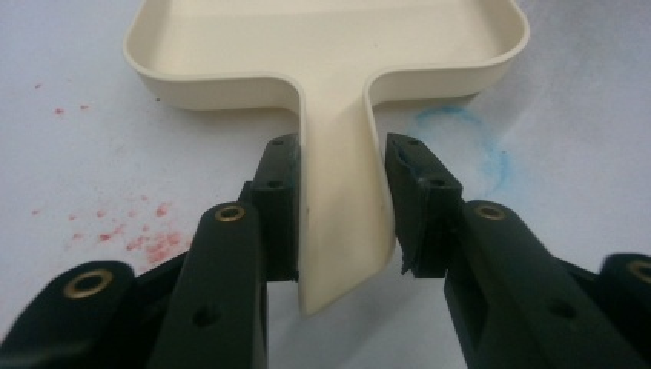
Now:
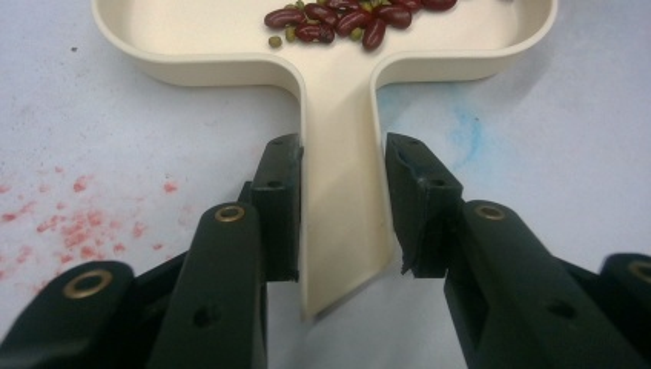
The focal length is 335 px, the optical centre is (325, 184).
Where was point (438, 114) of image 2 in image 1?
[468, 148]
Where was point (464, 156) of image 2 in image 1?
[494, 184]
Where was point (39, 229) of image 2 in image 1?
[126, 248]
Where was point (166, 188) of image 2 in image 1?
hidden
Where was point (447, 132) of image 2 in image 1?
[477, 164]
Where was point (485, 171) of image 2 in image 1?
[515, 198]
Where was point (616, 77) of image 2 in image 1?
[632, 113]
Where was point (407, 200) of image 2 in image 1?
on the gripper
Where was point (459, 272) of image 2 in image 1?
on the gripper
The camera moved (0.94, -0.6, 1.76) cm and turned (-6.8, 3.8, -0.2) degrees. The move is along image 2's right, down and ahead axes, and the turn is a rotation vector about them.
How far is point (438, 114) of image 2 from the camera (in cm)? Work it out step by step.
Match in image 1: (468, 148)
Lens distortion: small
Without the rotation = (468, 148) rotated by (6.8, -3.8, 0.2) degrees = (445, 109)
Parallax in x = 445 - 438 = 7 px, too small to triangulate
Depth by eye: about 13.4 cm
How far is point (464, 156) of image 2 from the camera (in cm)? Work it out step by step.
Match in image 1: (494, 184)
Lens distortion: small
Without the rotation = (494, 184) rotated by (6.8, -3.8, 0.2) degrees = (468, 145)
Parallax in y = 145 - 156 = -11 px
Pixels from centre = 145 - 184 = -39 px
Depth = (focal length * move down - pixels from centre * move ahead) / parallax = (335 * (-0.6) - (-39) * 1.76) / (-11) = (-201 - (-68.64)) / (-11) = -132.36 / (-11) = 12.0 cm
